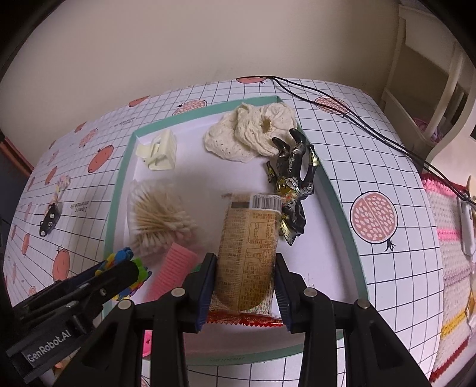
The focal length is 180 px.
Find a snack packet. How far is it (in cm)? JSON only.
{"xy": [250, 253], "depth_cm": 10.7}
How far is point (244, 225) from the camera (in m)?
0.116
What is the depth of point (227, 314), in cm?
9.7
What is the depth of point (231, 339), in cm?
12.8
